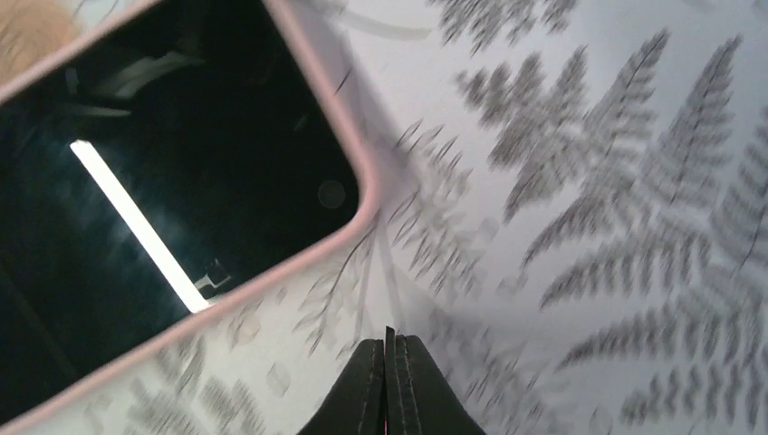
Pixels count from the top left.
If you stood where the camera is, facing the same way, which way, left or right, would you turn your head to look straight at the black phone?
left

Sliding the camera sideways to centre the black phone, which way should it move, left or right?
left

